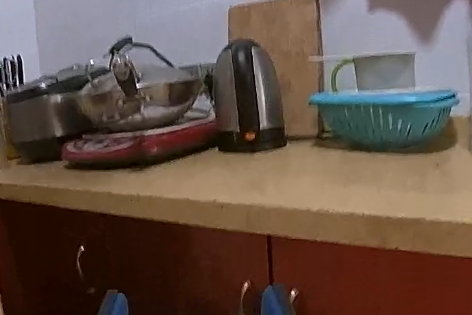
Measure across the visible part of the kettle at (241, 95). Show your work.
Physical span ~ 13.8 cm
Endpoints: (214, 98), (281, 92)
Apparent span = sqrt((281 - 214)**2 + (98 - 92)**2) = 67 px
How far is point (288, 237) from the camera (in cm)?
50.5
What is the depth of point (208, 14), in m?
1.10
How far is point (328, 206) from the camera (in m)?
0.47
